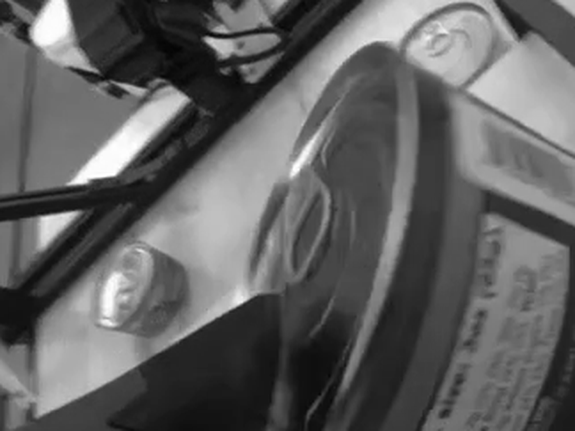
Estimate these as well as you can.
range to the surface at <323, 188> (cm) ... 10.9
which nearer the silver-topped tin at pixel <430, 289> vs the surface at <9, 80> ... silver-topped tin at pixel <430, 289>
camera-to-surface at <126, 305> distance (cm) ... 53.9
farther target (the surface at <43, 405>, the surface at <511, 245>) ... surface at <43, 405>
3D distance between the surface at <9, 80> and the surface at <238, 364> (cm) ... 420.3
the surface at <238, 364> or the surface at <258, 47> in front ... surface at <238, 364>
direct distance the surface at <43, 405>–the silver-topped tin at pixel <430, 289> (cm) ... 65.9
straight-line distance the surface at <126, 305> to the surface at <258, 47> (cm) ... 28.4
